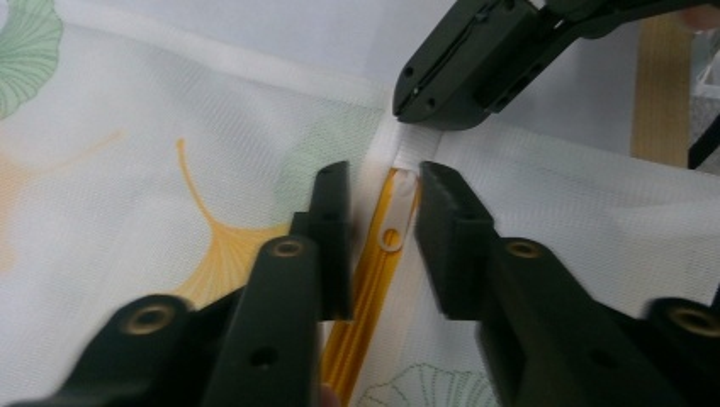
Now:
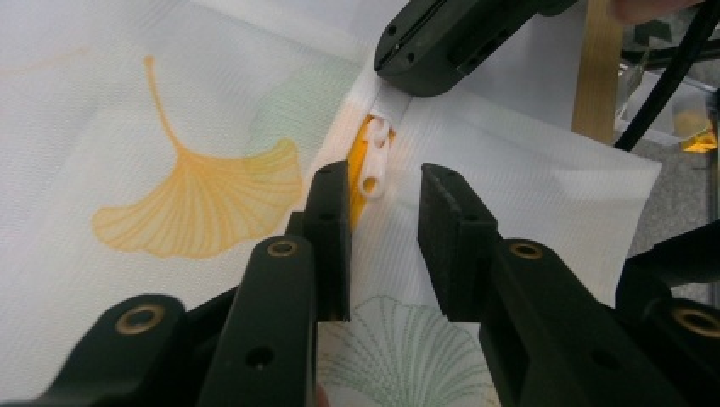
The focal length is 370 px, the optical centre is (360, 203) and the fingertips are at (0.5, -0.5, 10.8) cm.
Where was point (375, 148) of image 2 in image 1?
[399, 199]
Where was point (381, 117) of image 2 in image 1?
[405, 169]
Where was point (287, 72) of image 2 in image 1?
[308, 127]
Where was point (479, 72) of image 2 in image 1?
[517, 103]
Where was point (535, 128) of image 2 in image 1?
[586, 158]
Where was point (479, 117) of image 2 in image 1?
[518, 150]
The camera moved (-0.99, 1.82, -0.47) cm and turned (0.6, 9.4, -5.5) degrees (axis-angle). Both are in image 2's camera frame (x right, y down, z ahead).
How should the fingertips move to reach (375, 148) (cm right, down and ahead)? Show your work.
Match in image 1: (399, 199)
Lens distortion: small
With the camera's turn undone = (399, 199) rotated by (-0.6, -9.4, 5.5) degrees = (338, 204)
Disparity in y = 204 - 148 = 56 px
Pixels from centre = 204 - 203 = 1 px
Depth = (focal length * move down - pixels from centre * move ahead) / disparity = (370 * 1.82 - 1 * (-0.47)) / 56 = (673.4 - (-0.47)) / 56 = 673.87 / 56 = 12.0 cm
Right of the camera = (x - centre x) * depth / focal length = (375 - 360) * 12.0 / 370 = 0.5 cm
Down from the camera = (y - centre y) * depth / focal length = (148 - 203) * 12.0 / 370 = -1.8 cm
From the fingertips = (right, down, depth) - fingertips = (0.5, -1.8, 12.0) - (0.5, -0.5, 10.8) = (0.0, -1.3, 1.2) cm
Between the fingers? no
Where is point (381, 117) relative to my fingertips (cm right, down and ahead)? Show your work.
Match in image 1: (405, 169)
Lens distortion: small
With the camera's turn undone = (405, 169) rotated by (-0.6, -9.4, 5.5) degrees = (347, 175)
Disparity in y = 175 - 117 = 58 px
Pixels from centre = 175 - 203 = -28 px
Depth = (focal length * move down - pixels from centre * move ahead) / disparity = (370 * 1.82 - (-28) * (-0.47)) / 58 = (673.4 - 13.16) / 58 = 660.24 / 58 = 11.4 cm
Right of the camera = (x - centre x) * depth / focal length = (381 - 360) * 11.4 / 370 = 0.6 cm
Down from the camera = (y - centre y) * depth / focal length = (117 - 203) * 11.4 / 370 = -2.6 cm
From the fingertips = (right, down, depth) - fingertips = (0.6, -2.6, 11.4) - (0.5, -0.5, 10.8) = (0.1, -2.1, 0.6) cm
Between the fingers? no
